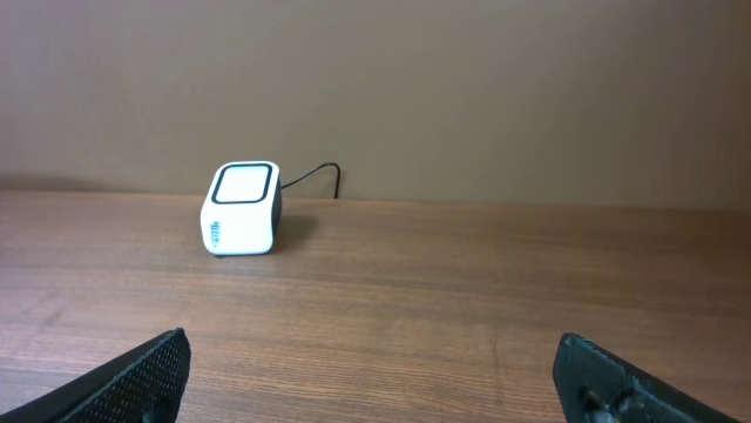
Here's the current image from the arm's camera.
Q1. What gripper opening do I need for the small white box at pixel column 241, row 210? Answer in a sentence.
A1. From the image, the width of the small white box at pixel column 241, row 210 is estimated at 9.7 centimeters.

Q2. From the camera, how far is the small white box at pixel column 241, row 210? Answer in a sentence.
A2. The small white box at pixel column 241, row 210 has a depth from the camera of 47.2 centimeters.

